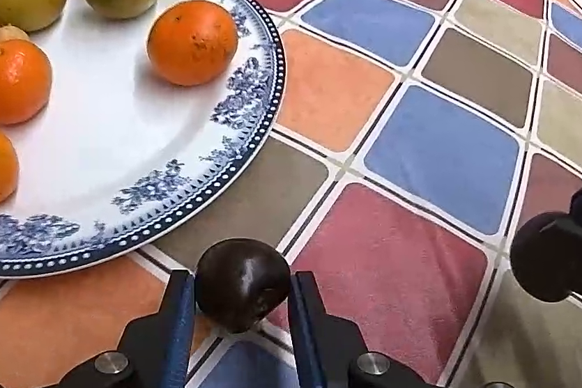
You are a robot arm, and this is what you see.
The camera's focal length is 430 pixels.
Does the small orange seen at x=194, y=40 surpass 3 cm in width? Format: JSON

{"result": true}

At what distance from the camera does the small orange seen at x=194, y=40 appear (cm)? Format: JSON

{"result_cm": 17}

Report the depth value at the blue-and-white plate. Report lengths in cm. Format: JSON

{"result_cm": 17}

